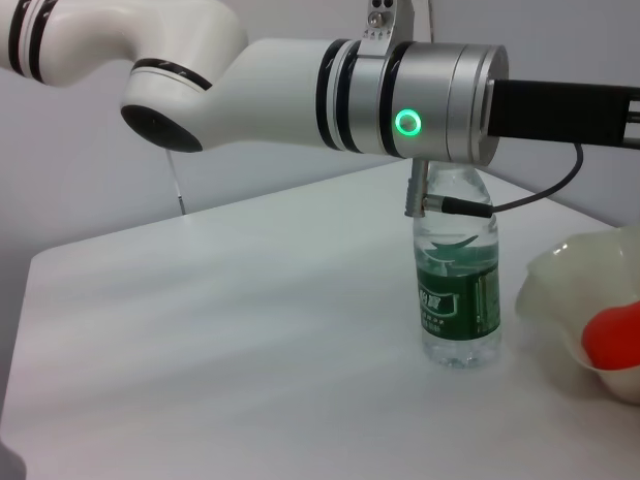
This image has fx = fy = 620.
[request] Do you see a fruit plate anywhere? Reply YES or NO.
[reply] YES.
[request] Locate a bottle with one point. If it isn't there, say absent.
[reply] x=457, y=294
